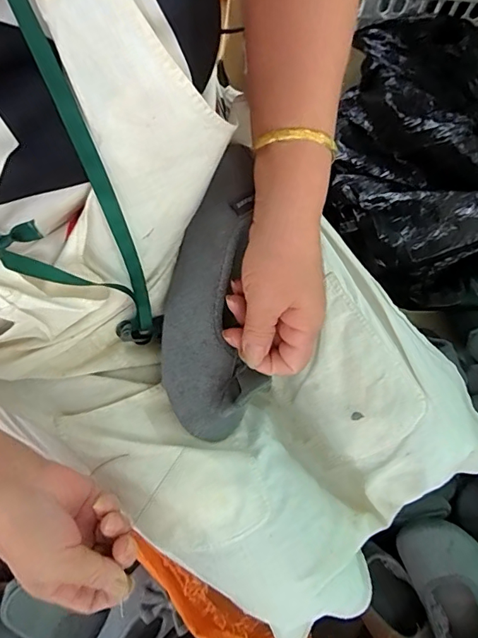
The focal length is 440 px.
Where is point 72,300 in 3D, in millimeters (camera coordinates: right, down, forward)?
(-104, -12, 281)

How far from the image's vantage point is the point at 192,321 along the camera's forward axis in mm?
349

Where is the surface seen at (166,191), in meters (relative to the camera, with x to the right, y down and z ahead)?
(-0.044, -0.078, 0.275)

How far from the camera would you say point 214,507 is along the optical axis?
14.05 inches

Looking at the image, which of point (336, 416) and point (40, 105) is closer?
point (40, 105)

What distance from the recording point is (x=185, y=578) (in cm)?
50.4

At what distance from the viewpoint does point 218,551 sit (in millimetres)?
364

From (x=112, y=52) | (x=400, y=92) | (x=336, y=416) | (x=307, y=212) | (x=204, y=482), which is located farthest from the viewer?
(x=400, y=92)

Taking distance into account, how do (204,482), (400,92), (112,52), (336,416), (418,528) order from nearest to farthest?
(112,52)
(204,482)
(336,416)
(418,528)
(400,92)

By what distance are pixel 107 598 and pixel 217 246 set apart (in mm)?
276

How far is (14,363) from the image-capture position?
0.357 m

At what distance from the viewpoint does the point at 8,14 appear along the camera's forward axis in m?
0.178

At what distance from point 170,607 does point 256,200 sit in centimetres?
50.1

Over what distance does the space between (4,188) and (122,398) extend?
21.4 centimetres

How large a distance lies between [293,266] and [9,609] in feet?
1.760

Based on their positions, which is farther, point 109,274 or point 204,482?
point 204,482

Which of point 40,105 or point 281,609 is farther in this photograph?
point 281,609

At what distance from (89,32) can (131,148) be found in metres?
0.060

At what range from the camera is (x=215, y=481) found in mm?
358

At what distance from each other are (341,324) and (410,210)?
0.325 meters

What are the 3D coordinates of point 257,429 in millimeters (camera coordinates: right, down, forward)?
(18, 102, 413)

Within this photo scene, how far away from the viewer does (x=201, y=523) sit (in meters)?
0.360

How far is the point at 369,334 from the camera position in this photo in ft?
1.274
